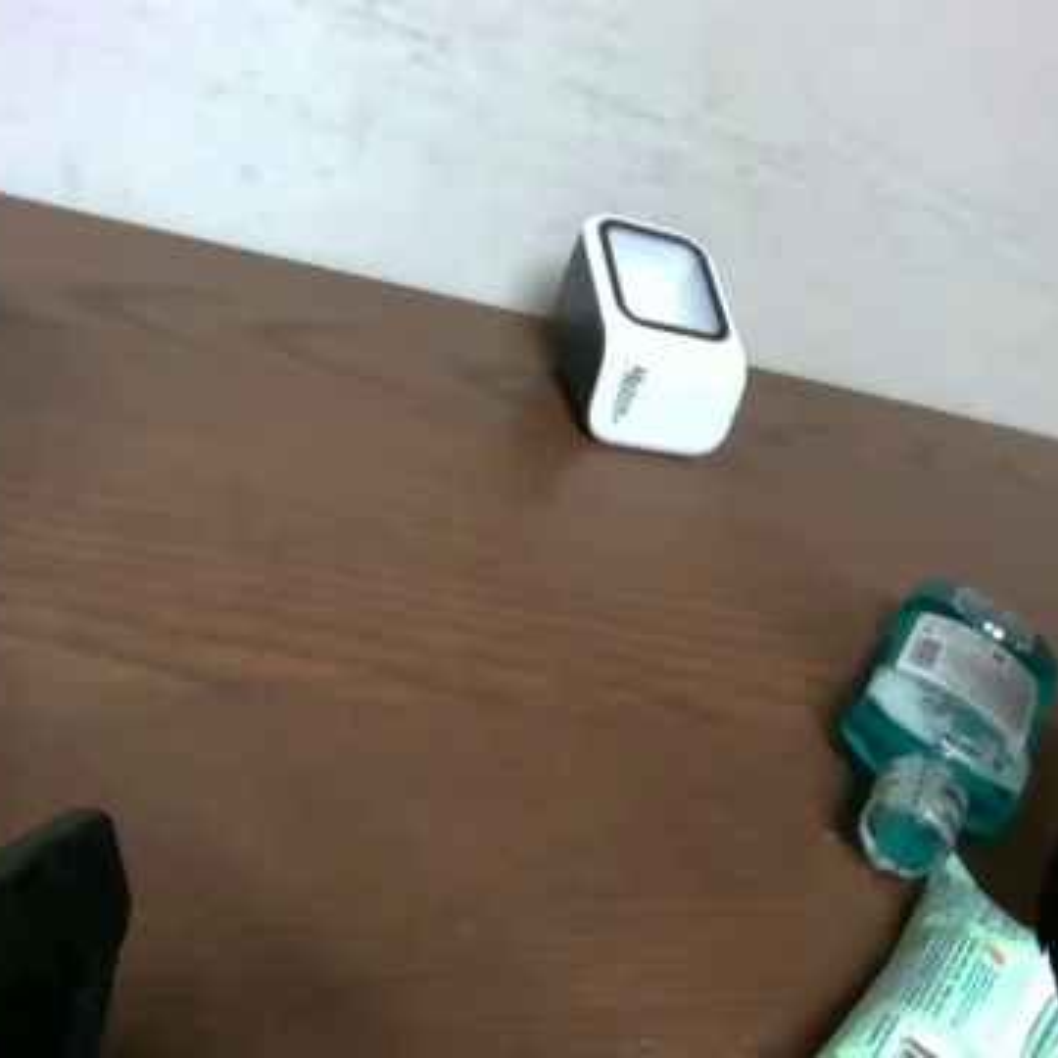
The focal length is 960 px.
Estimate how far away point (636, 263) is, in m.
0.52
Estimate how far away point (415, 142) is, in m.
0.53
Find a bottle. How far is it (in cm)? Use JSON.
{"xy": [938, 730], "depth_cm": 35.6}
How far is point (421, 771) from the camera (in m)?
0.30
